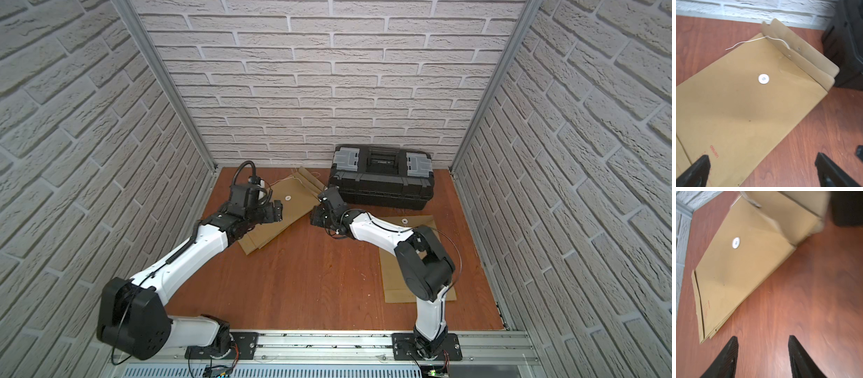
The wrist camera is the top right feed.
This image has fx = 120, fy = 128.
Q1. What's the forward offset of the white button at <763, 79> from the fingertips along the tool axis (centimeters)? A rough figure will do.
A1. About 21cm.

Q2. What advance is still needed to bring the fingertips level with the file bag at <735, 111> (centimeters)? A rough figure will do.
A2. 15cm ahead.

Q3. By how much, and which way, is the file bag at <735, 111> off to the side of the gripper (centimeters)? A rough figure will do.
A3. 6cm to the left, roughly.

